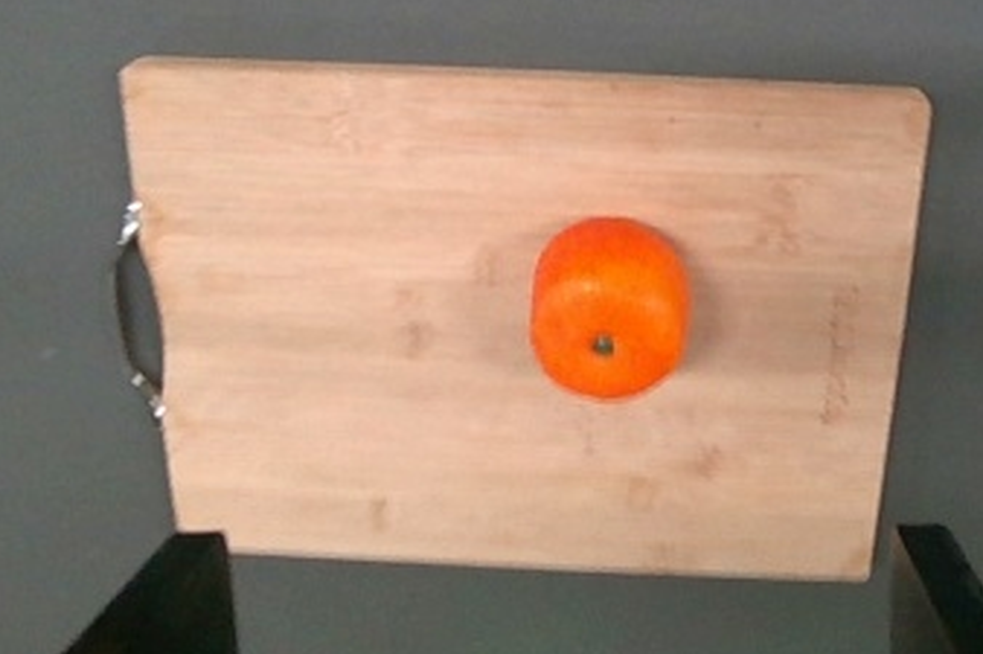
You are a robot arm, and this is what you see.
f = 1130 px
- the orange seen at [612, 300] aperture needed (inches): 2.4
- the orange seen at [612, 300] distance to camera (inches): 16.9
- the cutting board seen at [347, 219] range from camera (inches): 18.9
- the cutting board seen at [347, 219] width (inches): 12.8
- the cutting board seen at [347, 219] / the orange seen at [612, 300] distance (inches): 5.0
